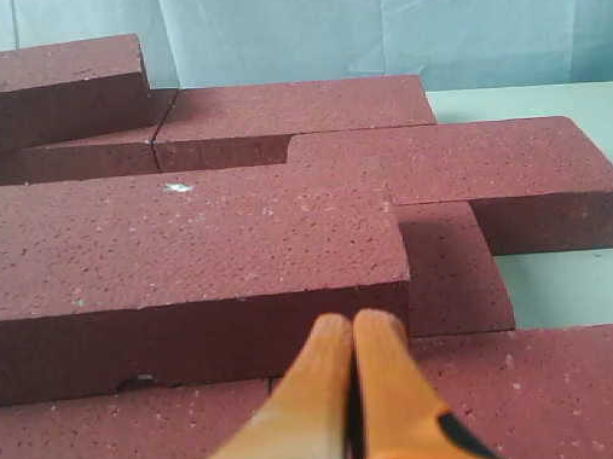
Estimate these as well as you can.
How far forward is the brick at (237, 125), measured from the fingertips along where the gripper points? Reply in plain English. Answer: The brick at (237, 125) is 0.405 meters ahead.
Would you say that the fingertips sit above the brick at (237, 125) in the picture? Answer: No.
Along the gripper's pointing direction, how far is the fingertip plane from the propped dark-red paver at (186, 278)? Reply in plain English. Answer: Close to 0.134 meters.
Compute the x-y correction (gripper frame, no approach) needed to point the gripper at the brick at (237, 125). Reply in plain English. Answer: The in-plane displacement from the gripper axis to the brick at (237, 125) amounts to 0.099 meters to the left and 0.048 meters down.
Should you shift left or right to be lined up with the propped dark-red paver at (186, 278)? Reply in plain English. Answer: Looks like left.
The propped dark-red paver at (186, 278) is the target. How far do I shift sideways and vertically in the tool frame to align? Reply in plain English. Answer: To center the propped dark-red paver at (186, 278) on the tool axis, the gripper moves 0.074 meters to the left and 0.053 meters down.
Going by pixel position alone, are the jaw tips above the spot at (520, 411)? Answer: Yes.
